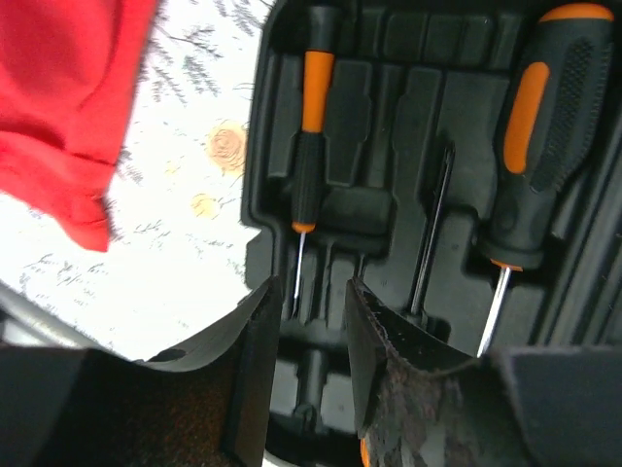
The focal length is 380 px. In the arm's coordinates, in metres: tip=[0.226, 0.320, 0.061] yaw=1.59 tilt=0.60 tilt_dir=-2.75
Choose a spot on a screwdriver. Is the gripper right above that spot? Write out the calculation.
Screwdriver: pixel (307, 189)
Spot straight below the gripper: (332, 252)
Error right in the image ≈ -0.011 m
Error up in the image ≈ 0.031 m
Image right, in the arm's axes = (cos(yaw), sin(yaw)) = (cos(1.59), sin(1.59)) = (-0.019, 1.000)
Image up, in the arm's axes = (-sin(yaw), cos(yaw)) = (-1.000, -0.019)
Move = error right × image right + error up × image up = -0.011 × (-0.019, 1.000) + 0.031 × (-1.000, -0.019) = (-0.031, -0.012) m
New position = tip + move = (0.226, 0.320) + (-0.031, -0.012) = (0.195, 0.308) m
Length of the move = √((-0.031)² + (-0.012)²) = 0.033 m
Lined up (within 0.02 m)? 0.033 ≥ 0.02, so no
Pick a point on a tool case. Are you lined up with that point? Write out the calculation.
Tool case: pixel (424, 67)
Spot straight below the gripper: (332, 252)
Error right in the image ≈ 0.037 m
Error up in the image ≈ 0.081 m
Image right, in the arm's axes = (cos(yaw), sin(yaw)) = (cos(1.59), sin(1.59)) = (-0.019, 1.000)
Image up, in the arm's axes = (-sin(yaw), cos(yaw)) = (-1.000, -0.019)
Move = error right × image right + error up × image up = 0.037 × (-0.019, 1.000) + 0.081 × (-1.000, -0.019) = (-0.082, 0.035) m
New position = tip + move = (0.226, 0.320) + (-0.082, 0.035) = (0.144, 0.355) m
Length of the move = √((-0.082)² + 0.035²) = 0.089 m
Lined up (within 0.02 m)? 0.089 ≥ 0.02, so no
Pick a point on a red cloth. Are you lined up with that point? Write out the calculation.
Red cloth: pixel (70, 53)
Spot straight below the gripper: (332, 252)
Error right in the image ≈ -0.119 m
Error up in the image ≈ 0.092 m
Image right, in the arm's axes = (cos(yaw), sin(yaw)) = (cos(1.59), sin(1.59)) = (-0.019, 1.000)
Image up, in the arm's axes = (-sin(yaw), cos(yaw)) = (-1.000, -0.019)
Move = error right × image right + error up × image up = -0.119 × (-0.019, 1.000) + 0.092 × (-1.000, -0.019) = (-0.090, -0.121) m
New position = tip + move = (0.226, 0.320) + (-0.090, -0.121) = (0.136, 0.199) m
Length of the move = √((-0.090)² + (-0.121)²) = 0.151 m
Lined up (within 0.02 m)? 0.151 ≥ 0.02, so no
